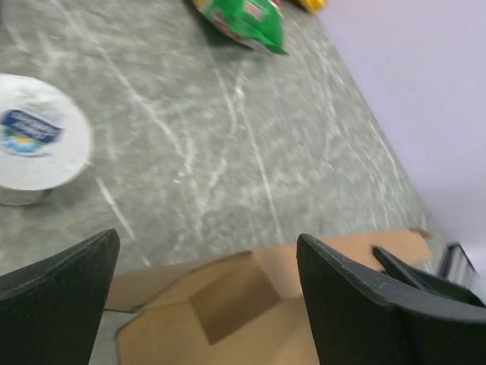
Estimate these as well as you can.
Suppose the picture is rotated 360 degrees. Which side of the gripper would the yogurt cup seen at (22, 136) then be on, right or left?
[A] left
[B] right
A
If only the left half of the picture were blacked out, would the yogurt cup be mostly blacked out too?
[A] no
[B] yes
B
